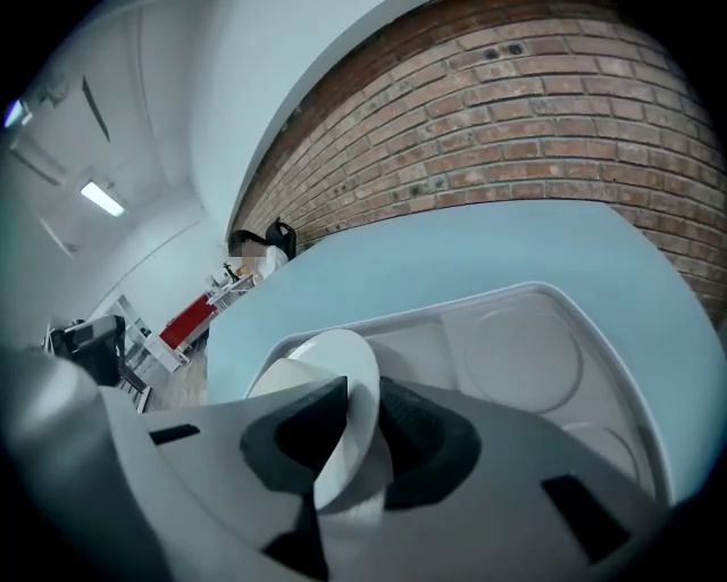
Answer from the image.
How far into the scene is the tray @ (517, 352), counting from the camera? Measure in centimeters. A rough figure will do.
10 cm from the camera.
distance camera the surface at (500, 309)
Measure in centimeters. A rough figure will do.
About 13 cm from the camera.
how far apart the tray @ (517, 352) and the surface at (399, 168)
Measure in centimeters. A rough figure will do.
Roughly 69 cm in a straight line.
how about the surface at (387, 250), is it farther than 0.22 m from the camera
Yep
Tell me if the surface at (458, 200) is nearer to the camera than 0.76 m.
Yep
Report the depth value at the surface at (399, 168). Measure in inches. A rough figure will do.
Looks like 22 in.
